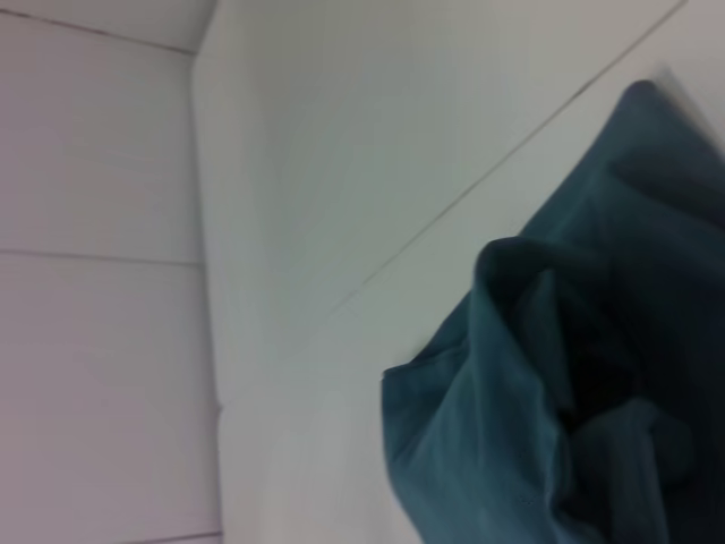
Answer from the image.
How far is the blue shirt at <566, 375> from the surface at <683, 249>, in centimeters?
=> Around 8.4 centimeters
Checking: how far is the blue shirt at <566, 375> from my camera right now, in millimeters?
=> Around 288 millimeters
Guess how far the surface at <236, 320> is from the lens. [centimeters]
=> Around 91.1 centimeters
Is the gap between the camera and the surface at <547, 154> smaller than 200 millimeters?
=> No
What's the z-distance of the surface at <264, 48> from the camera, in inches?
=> Around 34.8 inches
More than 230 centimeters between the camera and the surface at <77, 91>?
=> No
